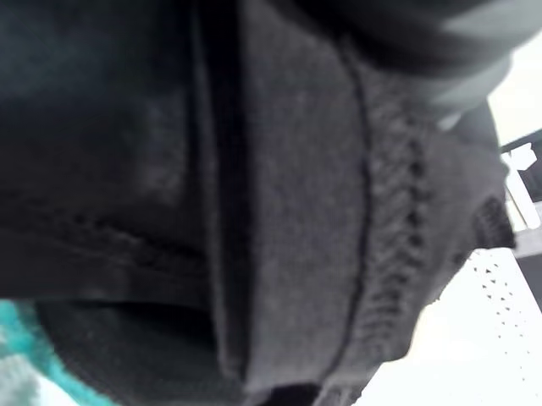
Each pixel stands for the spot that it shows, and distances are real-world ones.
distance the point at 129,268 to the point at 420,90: 0.085 m
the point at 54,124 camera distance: 0.054 m
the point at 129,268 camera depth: 0.060 m
